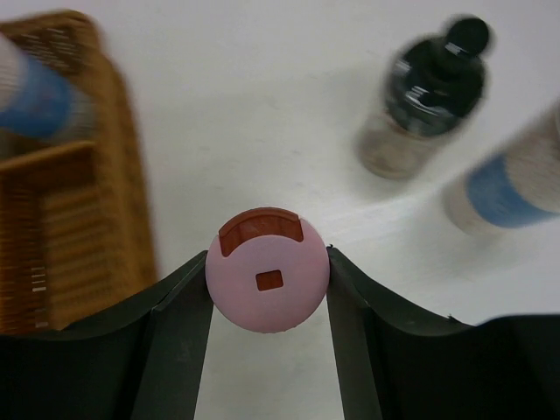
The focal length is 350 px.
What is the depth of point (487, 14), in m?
0.327
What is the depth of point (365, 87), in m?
0.319
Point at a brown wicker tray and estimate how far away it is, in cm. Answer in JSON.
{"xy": [76, 253], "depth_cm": 29.6}
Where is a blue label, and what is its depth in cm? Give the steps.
Location: (493, 196)
Opposite edges: (477, 170), (527, 224)
Size in pixels = sqrt((527 - 477)**2 + (224 - 170)**2) = 74 px
Actual size ~ 4.6 cm
Distance = focal length * actual size / size in pixels = 350 * 4.6 / 74 = 21.8 cm
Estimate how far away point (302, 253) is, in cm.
12.4
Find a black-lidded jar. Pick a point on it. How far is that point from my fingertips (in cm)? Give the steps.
Where the fingertips would meet: at (270, 257), depth ~ 14.9 cm
Black-lidded jar: at (434, 85), depth ~ 19.0 cm
Forward = object depth - fingertip depth = 19.0 - 14.9 = 4.1 cm
Right of the fingertips ~ 9.0 cm
Down from the fingertips ~ -9.0 cm
Straight-line distance = sqrt(forward**2 + right**2 + down**2) = sqrt(4.1**2 + 9.0**2 + (-9.0)**2) = 13.4 cm
